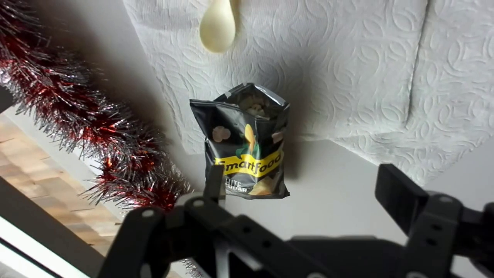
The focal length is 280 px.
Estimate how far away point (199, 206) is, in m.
0.11
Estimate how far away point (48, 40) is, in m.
0.30
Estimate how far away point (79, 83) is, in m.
0.31
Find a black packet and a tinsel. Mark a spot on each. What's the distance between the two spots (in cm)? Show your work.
Black packet: at (242, 120), depth ≈ 27.1 cm
Tinsel: at (48, 78), depth ≈ 29.0 cm
Difference across the image ≈ 20.3 cm
Depth difference = 29.0 - 27.1 = 1.9 cm
Distance = √(difference across the image² + depth difference²) = √(20.3² + 1.9²) = 20.4 cm
